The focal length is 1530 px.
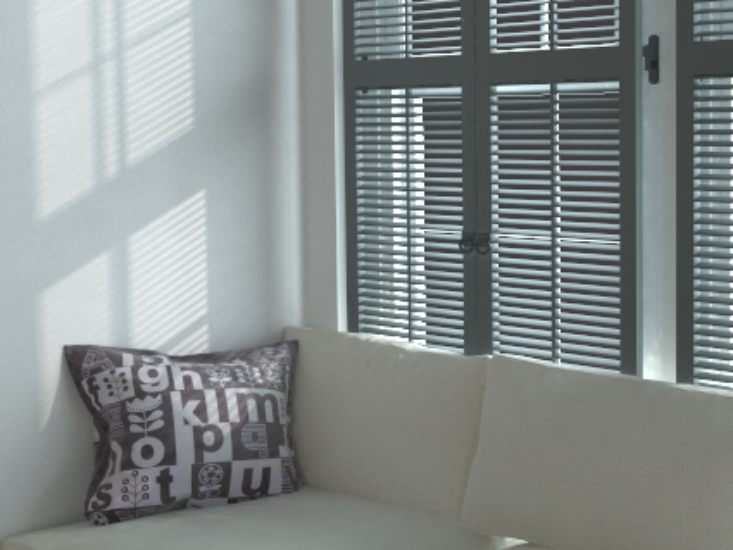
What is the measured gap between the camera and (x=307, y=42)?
141 inches

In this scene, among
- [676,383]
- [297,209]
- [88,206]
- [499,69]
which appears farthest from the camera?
[297,209]

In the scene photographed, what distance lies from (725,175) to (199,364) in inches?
49.4

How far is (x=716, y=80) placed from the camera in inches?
107

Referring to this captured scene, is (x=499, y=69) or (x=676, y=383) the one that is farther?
(x=499, y=69)

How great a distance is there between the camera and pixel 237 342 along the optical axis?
3.53m

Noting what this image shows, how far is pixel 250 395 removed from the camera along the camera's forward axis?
10.9 feet

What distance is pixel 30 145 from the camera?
3.18m

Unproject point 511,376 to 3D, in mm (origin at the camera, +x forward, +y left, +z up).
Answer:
(2998, -285, -200)

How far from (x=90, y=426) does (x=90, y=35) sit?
819 mm

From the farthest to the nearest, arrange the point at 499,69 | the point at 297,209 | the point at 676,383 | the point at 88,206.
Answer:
the point at 297,209 → the point at 88,206 → the point at 499,69 → the point at 676,383

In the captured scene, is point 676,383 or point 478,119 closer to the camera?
point 676,383

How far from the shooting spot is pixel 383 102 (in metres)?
3.46

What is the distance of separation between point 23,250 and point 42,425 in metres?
0.36

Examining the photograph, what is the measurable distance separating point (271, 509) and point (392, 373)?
0.37 metres

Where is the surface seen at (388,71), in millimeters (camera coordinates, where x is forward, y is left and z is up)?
(3327, -50, 443)

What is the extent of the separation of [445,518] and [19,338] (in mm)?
935

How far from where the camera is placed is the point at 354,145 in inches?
135

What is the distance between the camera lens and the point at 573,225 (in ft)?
9.67

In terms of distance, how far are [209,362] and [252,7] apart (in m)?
0.81

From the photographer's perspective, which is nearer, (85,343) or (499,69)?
(499,69)

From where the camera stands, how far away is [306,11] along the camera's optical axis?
3.58 metres

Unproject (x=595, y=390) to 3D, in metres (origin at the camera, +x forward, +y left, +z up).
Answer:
(2.83, -0.43, -0.22)
